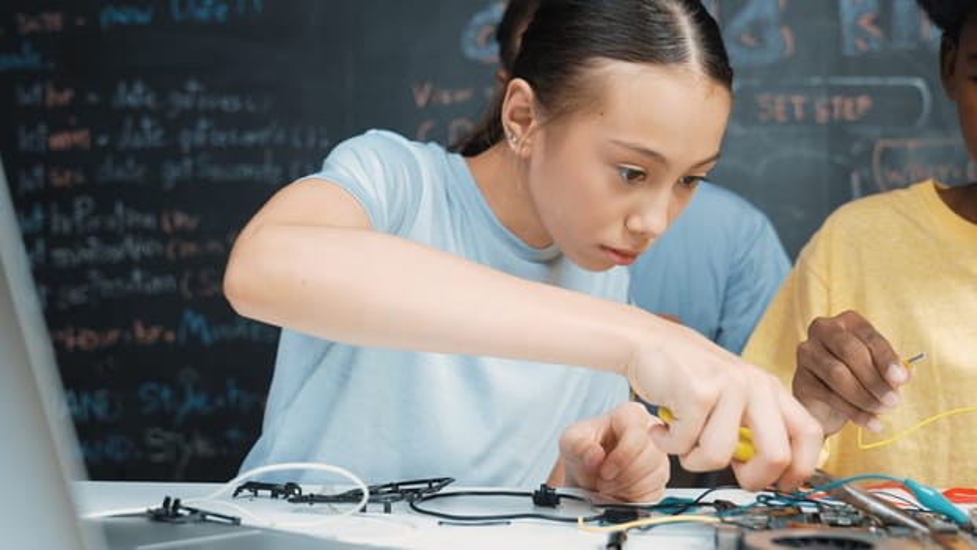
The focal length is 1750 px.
Comparing the light blue t-shirt seen at (418, 385) with the yellow wire seen at (646, 522), the object at greater depth is the light blue t-shirt.
The black cable seen at (506, 517) has a depth from the camera of 1.29 m.
